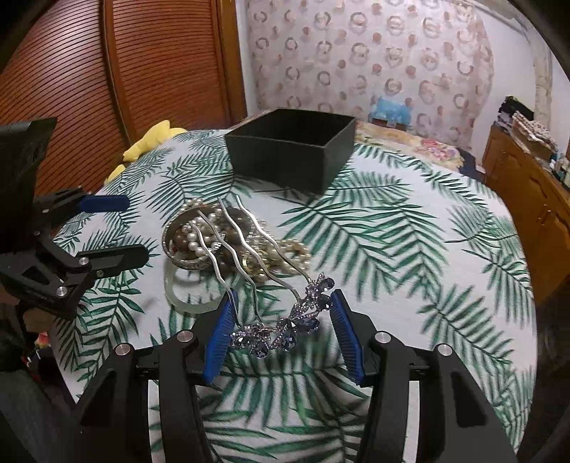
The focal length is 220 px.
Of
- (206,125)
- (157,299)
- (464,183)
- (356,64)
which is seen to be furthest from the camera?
(356,64)

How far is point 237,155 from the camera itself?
0.808 feet

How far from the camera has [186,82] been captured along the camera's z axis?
0.870 metres

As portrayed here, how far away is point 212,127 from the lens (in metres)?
1.176

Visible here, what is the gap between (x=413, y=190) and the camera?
22.9 centimetres

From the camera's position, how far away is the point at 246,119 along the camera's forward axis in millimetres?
1292

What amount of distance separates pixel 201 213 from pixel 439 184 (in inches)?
11.53

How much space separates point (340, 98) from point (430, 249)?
80.29 inches

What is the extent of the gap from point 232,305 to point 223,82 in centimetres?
147.5

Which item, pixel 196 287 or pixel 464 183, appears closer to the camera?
pixel 196 287

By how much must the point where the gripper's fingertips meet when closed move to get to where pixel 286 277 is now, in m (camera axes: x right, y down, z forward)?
(0.001, -0.009, 0.036)

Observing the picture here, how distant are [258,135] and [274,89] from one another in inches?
83.02

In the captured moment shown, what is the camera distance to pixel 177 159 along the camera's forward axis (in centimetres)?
34.2

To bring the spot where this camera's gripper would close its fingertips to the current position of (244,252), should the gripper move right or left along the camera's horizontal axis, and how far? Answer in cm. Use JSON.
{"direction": "left", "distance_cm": 3.0}

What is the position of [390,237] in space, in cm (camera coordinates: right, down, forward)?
(9.7, -0.3, 18.3)

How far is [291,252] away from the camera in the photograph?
180 mm

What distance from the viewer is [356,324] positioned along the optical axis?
0.083m

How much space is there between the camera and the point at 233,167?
0.266 m

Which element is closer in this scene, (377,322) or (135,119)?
(377,322)

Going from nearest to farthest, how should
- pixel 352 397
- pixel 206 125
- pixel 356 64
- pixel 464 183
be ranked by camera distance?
pixel 352 397 < pixel 464 183 < pixel 206 125 < pixel 356 64

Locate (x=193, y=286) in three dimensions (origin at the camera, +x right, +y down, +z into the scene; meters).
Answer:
(-0.072, 0.038, 0.165)

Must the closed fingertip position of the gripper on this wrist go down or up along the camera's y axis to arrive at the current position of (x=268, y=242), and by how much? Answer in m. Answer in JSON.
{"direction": "up", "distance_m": 0.035}

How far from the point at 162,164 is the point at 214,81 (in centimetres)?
109.8

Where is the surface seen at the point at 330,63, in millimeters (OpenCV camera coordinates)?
(420, -1578, 1462)

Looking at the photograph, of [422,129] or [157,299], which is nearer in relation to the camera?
[157,299]

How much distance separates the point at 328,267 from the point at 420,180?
19.3 cm

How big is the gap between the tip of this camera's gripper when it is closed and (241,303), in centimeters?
4.0
